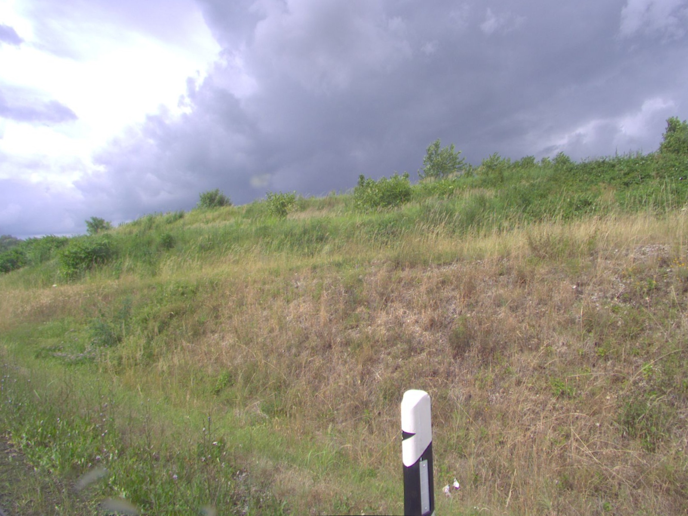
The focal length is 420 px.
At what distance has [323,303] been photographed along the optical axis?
763 centimetres

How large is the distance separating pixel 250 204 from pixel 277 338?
1034 inches

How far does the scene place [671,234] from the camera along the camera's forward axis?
6.36 meters

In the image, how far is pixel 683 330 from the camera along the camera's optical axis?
4.54 m

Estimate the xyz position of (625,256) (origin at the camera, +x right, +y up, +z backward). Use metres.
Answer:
(4.05, 0.02, -5.91)

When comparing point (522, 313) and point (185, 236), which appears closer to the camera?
point (522, 313)

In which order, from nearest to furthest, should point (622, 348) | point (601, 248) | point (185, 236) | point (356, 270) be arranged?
point (622, 348) → point (601, 248) → point (356, 270) → point (185, 236)

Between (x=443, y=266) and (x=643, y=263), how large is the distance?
9.82ft

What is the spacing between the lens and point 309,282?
8607mm

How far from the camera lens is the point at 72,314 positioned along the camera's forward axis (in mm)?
11722

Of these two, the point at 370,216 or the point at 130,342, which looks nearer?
the point at 130,342

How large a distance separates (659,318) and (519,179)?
1716cm

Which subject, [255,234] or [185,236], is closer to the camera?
[255,234]

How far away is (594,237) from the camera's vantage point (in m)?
6.66

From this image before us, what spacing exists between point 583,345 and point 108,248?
25.1 meters

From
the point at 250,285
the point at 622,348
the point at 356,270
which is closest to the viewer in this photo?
the point at 622,348

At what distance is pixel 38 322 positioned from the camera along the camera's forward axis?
36.9ft

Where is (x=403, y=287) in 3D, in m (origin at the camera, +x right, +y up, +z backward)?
(1.02, -0.49, -7.23)

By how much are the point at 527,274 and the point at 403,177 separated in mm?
16775

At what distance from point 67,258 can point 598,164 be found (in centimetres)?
2769

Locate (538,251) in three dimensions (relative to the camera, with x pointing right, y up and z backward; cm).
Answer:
(315, 10, -672)

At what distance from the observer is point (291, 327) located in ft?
24.4

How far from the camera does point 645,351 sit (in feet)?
14.7
